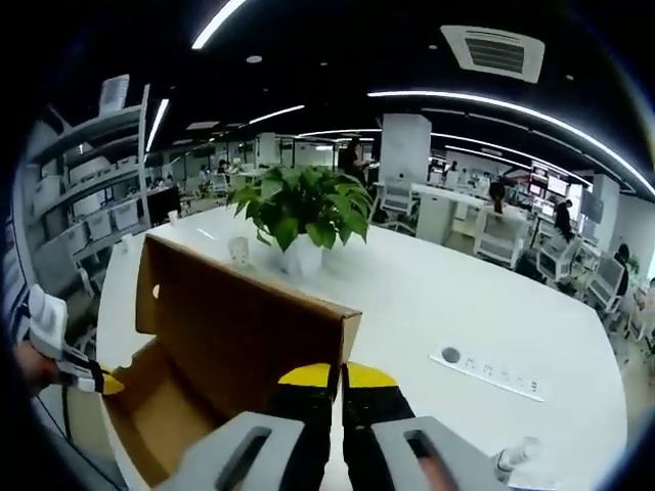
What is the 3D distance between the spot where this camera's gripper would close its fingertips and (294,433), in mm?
82

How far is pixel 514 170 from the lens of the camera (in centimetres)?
391.5

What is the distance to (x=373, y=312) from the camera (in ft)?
1.552

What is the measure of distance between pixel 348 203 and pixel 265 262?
342mm

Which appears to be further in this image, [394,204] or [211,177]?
[211,177]

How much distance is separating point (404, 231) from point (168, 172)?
219.36 inches

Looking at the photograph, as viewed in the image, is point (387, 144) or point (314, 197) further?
point (387, 144)

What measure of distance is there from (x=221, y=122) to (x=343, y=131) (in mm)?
3218

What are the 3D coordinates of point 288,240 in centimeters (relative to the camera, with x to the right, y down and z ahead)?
(-10.4, -4.7, 44.0)

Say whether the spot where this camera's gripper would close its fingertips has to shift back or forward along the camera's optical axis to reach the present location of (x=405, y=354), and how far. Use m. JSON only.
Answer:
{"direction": "forward", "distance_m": 0.235}

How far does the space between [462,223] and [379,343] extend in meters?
4.254

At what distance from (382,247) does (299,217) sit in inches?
16.44

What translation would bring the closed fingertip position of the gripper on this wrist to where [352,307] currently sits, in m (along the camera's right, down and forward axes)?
(0.021, 0.045, 0.359)

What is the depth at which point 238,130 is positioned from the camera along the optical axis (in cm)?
457.3

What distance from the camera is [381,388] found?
78 mm

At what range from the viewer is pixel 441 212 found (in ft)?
8.705

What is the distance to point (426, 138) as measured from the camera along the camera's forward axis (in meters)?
4.372

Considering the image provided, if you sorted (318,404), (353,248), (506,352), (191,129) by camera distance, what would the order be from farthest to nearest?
(191,129) → (353,248) → (506,352) → (318,404)

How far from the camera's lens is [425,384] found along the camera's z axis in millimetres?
301

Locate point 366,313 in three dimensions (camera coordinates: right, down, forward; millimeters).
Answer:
(63, 111, 469)

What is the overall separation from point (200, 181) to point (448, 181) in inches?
232.91

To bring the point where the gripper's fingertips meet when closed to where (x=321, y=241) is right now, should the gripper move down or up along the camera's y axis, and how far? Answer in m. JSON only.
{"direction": "up", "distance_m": 0.105}

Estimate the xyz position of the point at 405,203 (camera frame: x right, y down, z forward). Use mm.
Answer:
(972, -870, 2934)

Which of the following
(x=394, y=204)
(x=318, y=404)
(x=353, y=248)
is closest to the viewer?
(x=318, y=404)

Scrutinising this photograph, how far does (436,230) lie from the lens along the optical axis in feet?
9.102

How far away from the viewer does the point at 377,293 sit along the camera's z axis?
0.542 meters

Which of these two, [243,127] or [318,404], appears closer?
[318,404]
